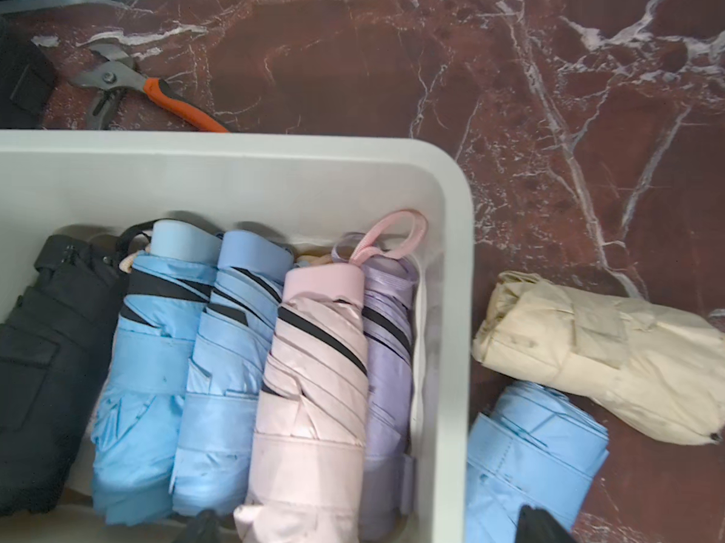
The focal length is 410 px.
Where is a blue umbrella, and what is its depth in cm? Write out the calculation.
Position in the image: (171, 277)
Edges: (111, 366), (186, 380)
Size in pixels = sqrt((186 - 111)^2 + (380 - 366)^2) = 76 px
Actual size: about 4.4 cm
Distance = focal length * actual size / size in pixels = 410 * 4.4 / 76 = 23.7 cm
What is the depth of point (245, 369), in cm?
23.5
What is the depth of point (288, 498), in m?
0.199
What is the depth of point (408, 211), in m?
0.225
